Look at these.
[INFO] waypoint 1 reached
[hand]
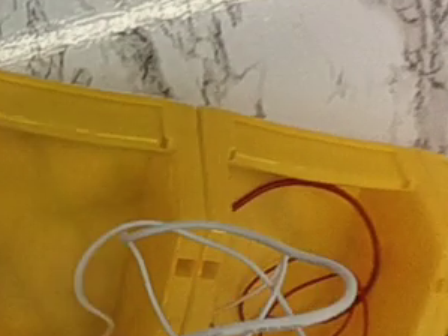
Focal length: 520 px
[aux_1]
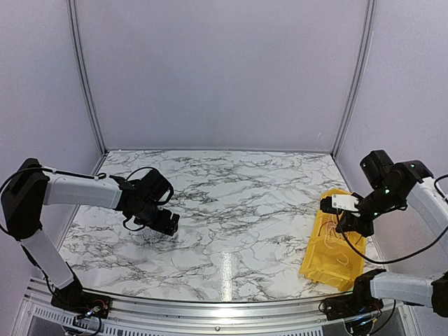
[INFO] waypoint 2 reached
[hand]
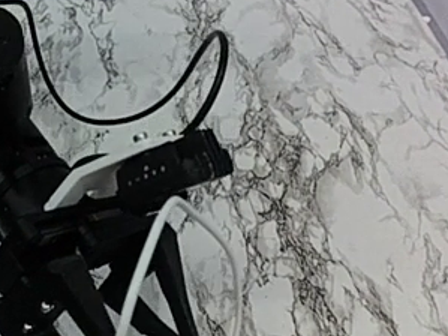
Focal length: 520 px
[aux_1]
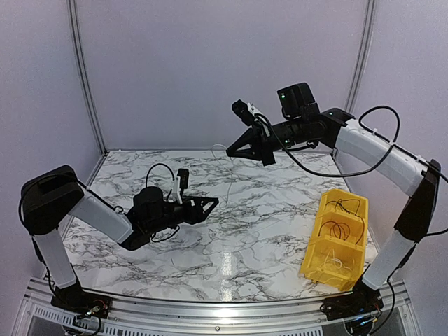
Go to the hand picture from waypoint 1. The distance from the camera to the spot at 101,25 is 23.2 cm.
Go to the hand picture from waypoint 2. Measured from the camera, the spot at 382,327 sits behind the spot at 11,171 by 17.5 cm.
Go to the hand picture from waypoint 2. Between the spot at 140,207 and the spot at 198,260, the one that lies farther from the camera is the spot at 198,260.
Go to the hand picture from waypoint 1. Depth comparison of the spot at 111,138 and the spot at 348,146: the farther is the spot at 348,146.
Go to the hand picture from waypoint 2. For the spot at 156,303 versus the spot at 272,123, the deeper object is the spot at 272,123.
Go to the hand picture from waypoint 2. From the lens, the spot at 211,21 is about 65.8 cm away.
